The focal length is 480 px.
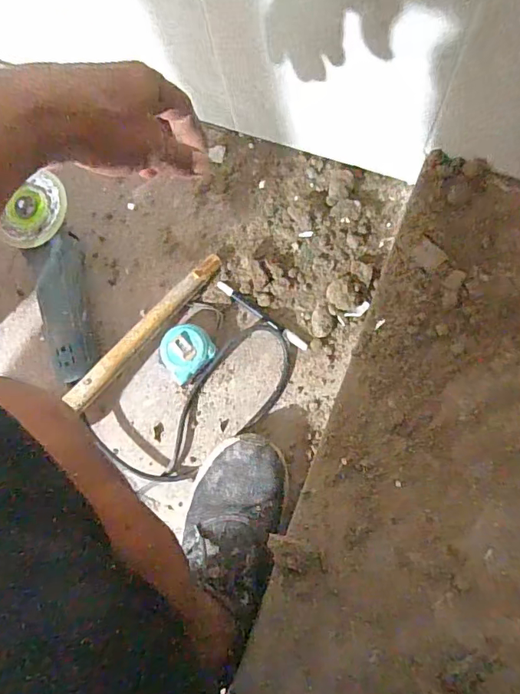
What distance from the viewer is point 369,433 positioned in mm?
513

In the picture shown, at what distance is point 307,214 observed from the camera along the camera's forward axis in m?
0.62

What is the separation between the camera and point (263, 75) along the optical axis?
0.52 m

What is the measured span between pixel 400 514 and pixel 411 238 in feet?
0.96

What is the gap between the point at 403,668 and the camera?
1.576 ft

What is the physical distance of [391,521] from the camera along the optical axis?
499 mm

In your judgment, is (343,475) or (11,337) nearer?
(343,475)

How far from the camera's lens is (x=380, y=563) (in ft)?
1.63

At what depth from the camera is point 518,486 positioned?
1.607ft

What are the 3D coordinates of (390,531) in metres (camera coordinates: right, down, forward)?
(0.135, 0.191, 0.499)

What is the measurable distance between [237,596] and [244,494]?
10.6 cm

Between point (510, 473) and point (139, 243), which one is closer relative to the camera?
point (510, 473)

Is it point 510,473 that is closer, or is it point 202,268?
point 510,473

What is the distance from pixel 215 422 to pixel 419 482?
0.26 meters

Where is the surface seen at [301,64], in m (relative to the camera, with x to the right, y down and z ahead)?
(0.043, -0.287, 0.487)

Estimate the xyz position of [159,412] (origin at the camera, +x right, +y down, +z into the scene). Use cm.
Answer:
(-13.2, 8.6, 63.3)

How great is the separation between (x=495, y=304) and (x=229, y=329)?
1.038 ft

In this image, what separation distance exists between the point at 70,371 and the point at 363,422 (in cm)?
36.5

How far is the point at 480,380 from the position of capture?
1.658 feet

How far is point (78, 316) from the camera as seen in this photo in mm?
614

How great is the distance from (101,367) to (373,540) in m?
0.37
